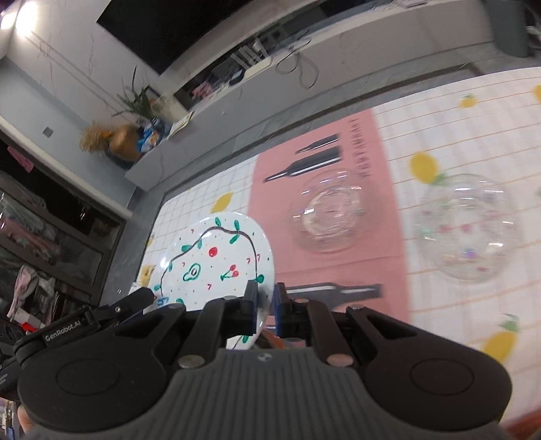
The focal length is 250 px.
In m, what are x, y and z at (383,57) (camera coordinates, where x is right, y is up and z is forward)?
(0.658, 0.959, 1.071)

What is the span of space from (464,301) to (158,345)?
30.8 centimetres

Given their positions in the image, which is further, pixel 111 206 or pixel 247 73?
pixel 111 206

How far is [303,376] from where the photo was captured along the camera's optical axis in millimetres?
50

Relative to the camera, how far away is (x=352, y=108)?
3.734 feet

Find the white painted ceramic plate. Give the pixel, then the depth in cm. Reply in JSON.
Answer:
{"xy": [216, 261], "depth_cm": 18.9}

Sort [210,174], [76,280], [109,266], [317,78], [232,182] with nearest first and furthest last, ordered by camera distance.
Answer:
[232,182]
[317,78]
[210,174]
[76,280]
[109,266]

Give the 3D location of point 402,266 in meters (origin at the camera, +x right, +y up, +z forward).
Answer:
(0.175, -0.049, 0.290)

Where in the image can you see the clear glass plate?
[328,217]

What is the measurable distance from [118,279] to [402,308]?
2.167m

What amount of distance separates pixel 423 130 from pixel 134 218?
252.5cm

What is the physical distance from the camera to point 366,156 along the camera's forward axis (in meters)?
0.409

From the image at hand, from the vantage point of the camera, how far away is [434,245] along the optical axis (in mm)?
274

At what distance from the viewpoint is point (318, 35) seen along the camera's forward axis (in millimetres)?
1145

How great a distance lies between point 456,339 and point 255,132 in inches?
62.38

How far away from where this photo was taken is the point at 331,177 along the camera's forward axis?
43.5 cm

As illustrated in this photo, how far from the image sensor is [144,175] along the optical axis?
86.31 inches

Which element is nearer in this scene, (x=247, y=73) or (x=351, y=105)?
(x=351, y=105)

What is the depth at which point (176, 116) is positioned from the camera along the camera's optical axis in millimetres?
1785
